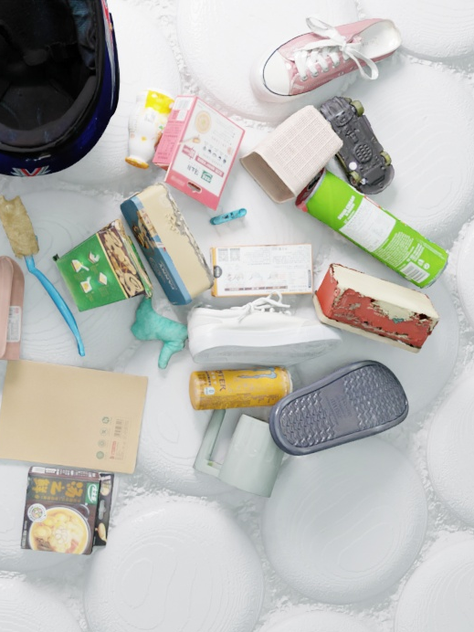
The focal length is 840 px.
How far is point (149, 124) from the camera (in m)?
1.156
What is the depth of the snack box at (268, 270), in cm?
124.7
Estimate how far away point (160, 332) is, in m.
1.212
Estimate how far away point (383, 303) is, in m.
1.195
